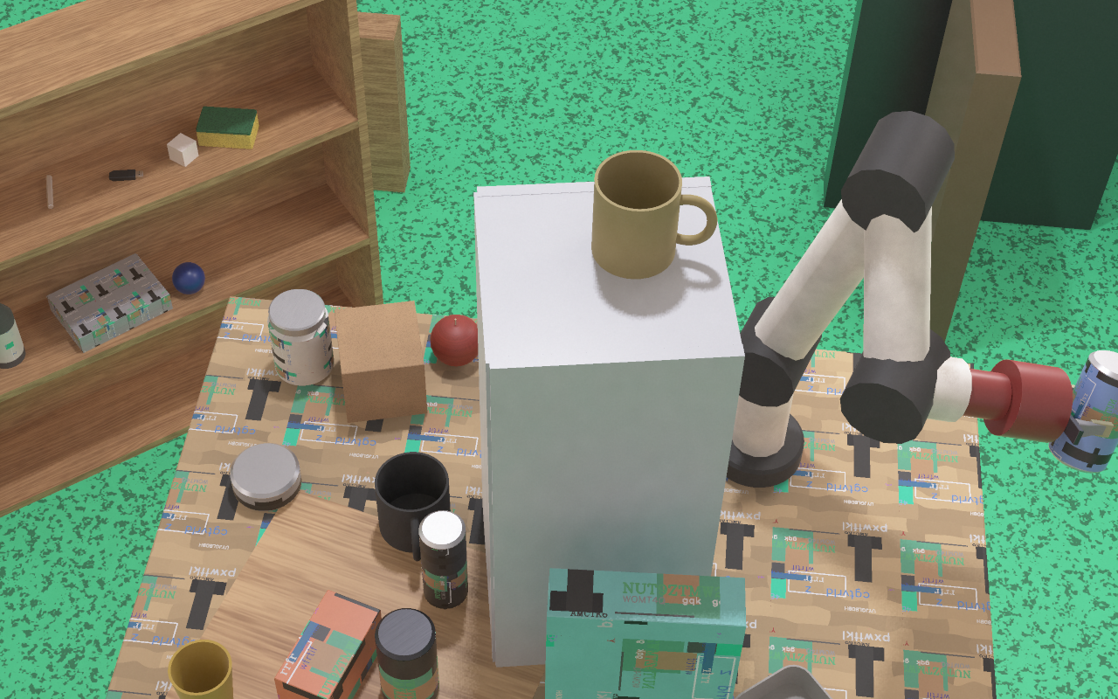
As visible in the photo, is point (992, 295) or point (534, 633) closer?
point (534, 633)

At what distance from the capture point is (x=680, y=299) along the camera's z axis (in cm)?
162.9

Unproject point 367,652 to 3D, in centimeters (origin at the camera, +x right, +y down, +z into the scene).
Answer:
(-21.7, 34.2, 194.3)

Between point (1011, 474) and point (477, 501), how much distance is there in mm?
1405

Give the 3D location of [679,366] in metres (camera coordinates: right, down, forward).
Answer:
(0.111, 0.016, 1.588)

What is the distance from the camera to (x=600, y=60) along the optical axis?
391.5 centimetres

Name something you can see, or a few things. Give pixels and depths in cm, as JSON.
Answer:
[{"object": "jar", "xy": [300, 337], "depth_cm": 216.9}]

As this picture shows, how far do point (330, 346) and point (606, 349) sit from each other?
2.373 ft

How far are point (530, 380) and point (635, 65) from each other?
242.6cm

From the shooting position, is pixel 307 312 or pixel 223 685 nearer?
pixel 223 685

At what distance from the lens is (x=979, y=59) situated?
2.820 m

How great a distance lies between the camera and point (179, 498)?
212.3 centimetres

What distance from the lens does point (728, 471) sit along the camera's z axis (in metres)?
2.141

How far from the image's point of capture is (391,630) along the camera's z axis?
1.865m

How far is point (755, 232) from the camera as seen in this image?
11.707 feet

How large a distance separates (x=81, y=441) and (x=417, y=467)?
1.290m

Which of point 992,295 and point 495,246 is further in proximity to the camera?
point 992,295

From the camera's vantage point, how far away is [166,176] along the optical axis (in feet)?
9.212
